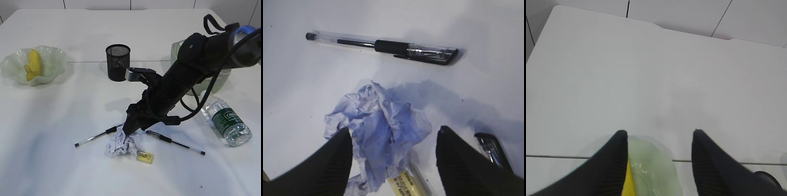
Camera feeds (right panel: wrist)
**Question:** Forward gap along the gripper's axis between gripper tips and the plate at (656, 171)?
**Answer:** 28.1 cm or so.

